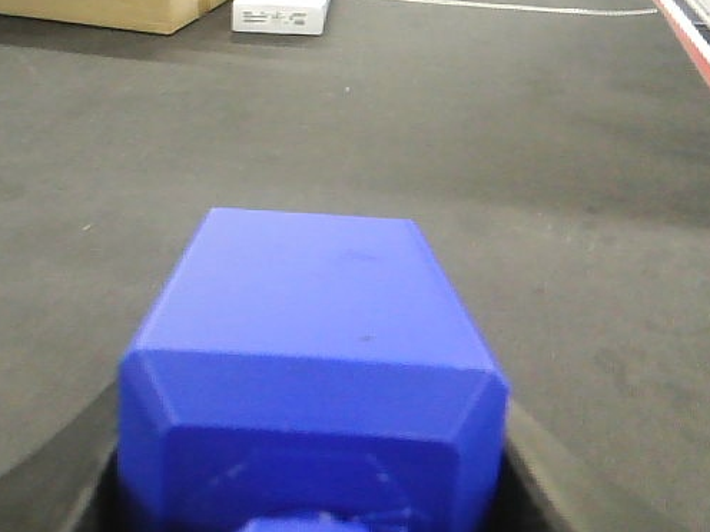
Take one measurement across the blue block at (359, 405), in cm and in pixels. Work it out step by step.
Real size: about 4.8 cm
Edge pixels: (121, 397), (504, 410)
Apparent size = sqrt((504 - 121)^2 + (410 - 397)^2) = 383 px
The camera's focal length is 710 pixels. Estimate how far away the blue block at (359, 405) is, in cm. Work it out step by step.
Depth = focal length * real size / apparent size = 710 * 4.8 / 383 = 8.9 cm
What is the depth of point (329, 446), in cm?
8.2
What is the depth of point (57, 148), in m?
0.742
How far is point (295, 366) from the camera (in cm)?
8.9
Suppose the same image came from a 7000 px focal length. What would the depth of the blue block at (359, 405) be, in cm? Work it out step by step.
Depth = focal length * real size / apparent size = 7000 * 4.8 / 383 = 87.7 cm
